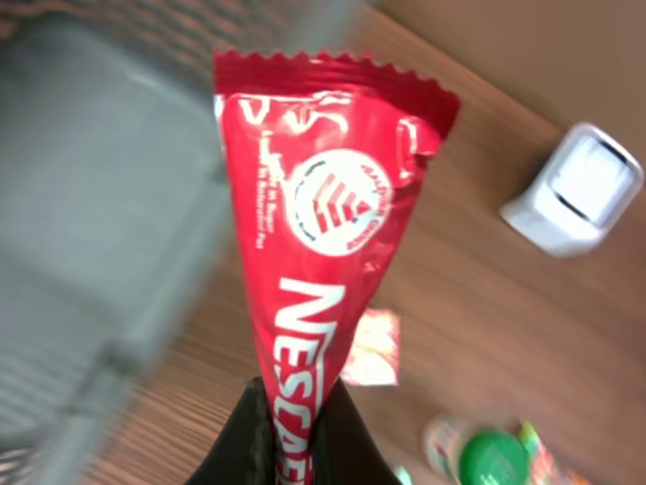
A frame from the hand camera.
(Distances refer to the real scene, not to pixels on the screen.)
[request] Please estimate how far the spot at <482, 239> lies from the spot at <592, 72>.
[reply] 22.6 centimetres.
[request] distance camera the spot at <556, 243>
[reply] 54.1 centimetres.
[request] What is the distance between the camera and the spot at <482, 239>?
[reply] 54.3 centimetres.
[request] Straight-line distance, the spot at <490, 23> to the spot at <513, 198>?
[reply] 21.0 centimetres.
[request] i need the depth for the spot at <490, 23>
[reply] 51.5 centimetres.
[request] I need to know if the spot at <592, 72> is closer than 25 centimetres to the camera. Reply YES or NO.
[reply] NO.
